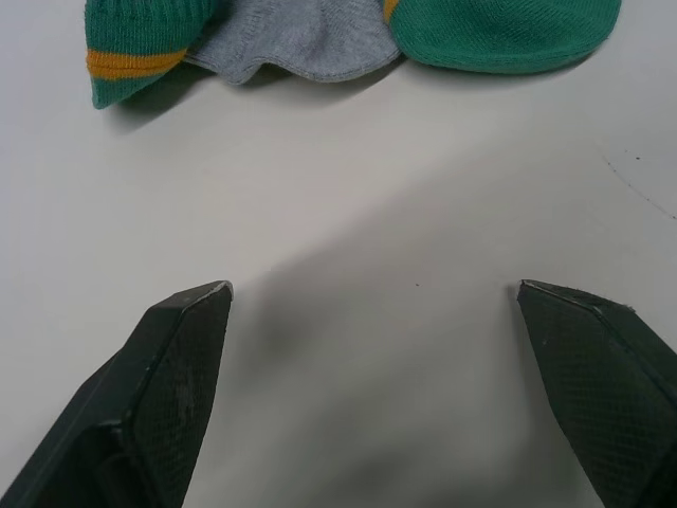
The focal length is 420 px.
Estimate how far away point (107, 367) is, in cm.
6.5
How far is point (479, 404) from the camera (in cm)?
9.5
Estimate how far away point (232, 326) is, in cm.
11.3
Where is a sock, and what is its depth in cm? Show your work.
Pixel: (480, 36)
Opposite edges: (395, 37), (606, 37)
Apparent size = 606 - 395 = 211 px
Real size: about 6.0 cm
Distance from the camera = focal length * real size / apparent size = 420 * 6.0 / 211 = 11.9 cm
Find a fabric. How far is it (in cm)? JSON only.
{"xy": [321, 39], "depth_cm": 12.8}
